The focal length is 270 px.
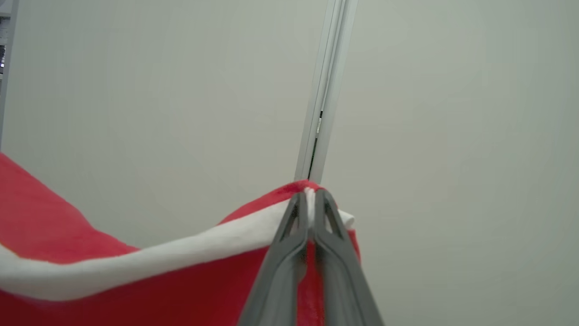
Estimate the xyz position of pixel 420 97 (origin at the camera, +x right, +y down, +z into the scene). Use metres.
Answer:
(0.333, -0.165, 0.661)

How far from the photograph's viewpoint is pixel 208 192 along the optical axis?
76.2 centimetres

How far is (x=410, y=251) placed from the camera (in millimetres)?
660

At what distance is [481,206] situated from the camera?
2.053 ft

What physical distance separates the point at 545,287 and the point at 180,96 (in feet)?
3.552

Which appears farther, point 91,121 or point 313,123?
point 91,121

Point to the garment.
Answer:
[123, 306]

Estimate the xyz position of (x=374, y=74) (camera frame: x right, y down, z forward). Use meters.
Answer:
(0.219, -0.230, 0.686)

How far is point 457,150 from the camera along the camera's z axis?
64.1 centimetres

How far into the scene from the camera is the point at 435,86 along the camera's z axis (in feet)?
2.143

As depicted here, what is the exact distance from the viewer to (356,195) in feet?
2.273

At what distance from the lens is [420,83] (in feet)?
2.169

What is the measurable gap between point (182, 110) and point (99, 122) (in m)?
0.268

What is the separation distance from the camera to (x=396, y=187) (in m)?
0.671

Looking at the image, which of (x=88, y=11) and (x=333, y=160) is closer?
(x=333, y=160)

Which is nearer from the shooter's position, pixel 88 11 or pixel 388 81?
pixel 388 81

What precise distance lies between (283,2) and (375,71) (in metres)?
0.307

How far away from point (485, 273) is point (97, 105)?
46.05 inches
